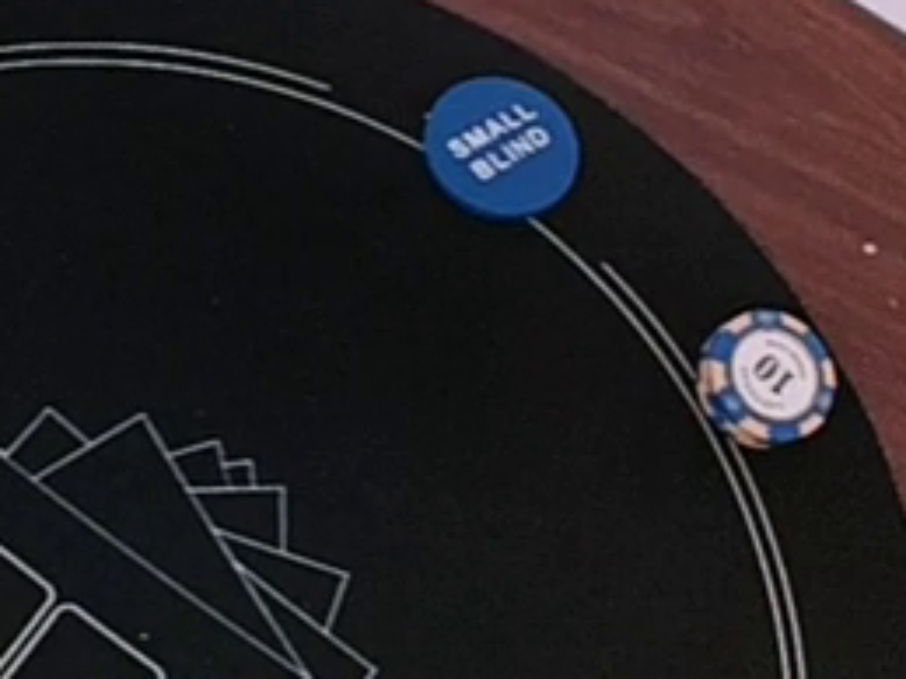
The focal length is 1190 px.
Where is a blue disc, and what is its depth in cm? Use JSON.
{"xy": [501, 141], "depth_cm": 36.4}
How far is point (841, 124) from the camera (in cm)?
39.1
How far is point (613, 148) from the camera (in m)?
0.371
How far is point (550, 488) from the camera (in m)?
0.318
